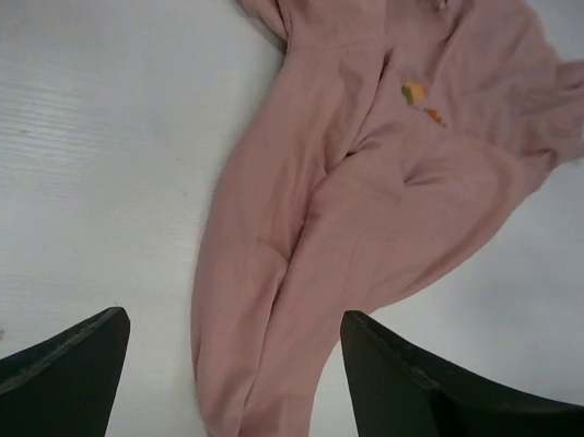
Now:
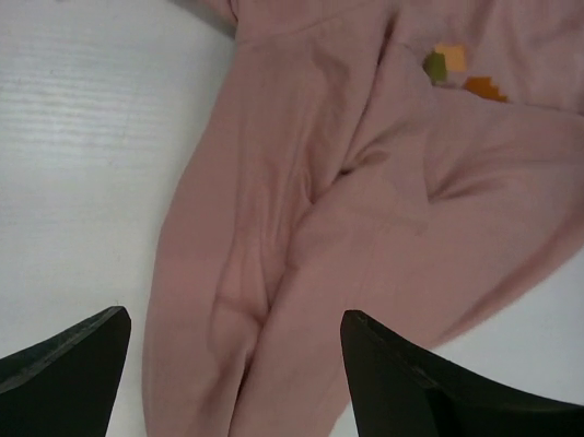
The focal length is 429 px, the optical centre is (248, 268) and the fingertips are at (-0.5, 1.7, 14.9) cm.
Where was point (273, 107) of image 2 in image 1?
[306, 101]
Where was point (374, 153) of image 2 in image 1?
[371, 142]
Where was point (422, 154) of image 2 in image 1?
[400, 150]
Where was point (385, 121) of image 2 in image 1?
[380, 121]
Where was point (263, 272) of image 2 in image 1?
[289, 221]
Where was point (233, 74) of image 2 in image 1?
[284, 71]
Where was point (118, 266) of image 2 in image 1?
[185, 200]
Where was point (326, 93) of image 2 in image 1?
[343, 96]
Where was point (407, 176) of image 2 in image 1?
[391, 162]
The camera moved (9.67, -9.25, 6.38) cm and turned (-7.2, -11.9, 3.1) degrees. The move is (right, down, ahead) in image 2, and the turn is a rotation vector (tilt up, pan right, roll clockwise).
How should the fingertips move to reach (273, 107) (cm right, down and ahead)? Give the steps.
Match in image 1: (306, 101)
Lens distortion: small
Corrected for the turn = (306, 101) rotated by (7.2, 11.9, -3.1) degrees = (396, 19)
Parallax in x = 396 - 273 = 123 px
Pixels from centre = 396 - 248 = 148 px
Depth = (focal length × move right - pixels from centre × move ahead) / parallax = (429 × 9.67 - 148 × 6.38) / 123 = (4148.43 - 944.24) / 123 = 3204.19 / 123 = 26.1 cm
Right of the camera = (x - centre x) × depth / focal length = (273 - 248) × 26.1 / 429 = 1.5 cm
Down from the camera = (y - centre y) × depth / focal length = (107 - 268) × 26.1 / 429 = -9.8 cm
From the fingertips = (right, down, depth) - fingertips = (1.5, -9.8, 26.1) - (-0.5, 1.7, 14.9) = (2.0, -11.5, 11.2) cm
Would the fingertips close on that exact spot? no
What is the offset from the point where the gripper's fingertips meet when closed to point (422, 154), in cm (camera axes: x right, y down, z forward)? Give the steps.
Match in image 1: (400, 150)
Lens distortion: small
Corrected for the turn = (400, 150) rotated by (7.2, 11.9, -3.1) degrees = (511, 61)
Parallax in y = 61 - 154 = -93 px
Pixels from centre = 61 - 268 = -207 px
Depth = (focal length × move down - pixels from centre × move ahead) / parallax = (429 × (-9.25) - (-207) × 6.38) / (-93) = (-3968.25 - (-1320.66)) / (-93) = -2647.59 / (-93) = 28.5 cm
Right of the camera ≈ 11.7 cm
Down from the camera ≈ -7.7 cm
From the fingertips = (right, down, depth) - fingertips = (11.7, -7.7, 28.5) - (-0.5, 1.7, 14.9) = (12.2, -9.4, 13.6) cm
Would the fingertips close on that exact spot? no
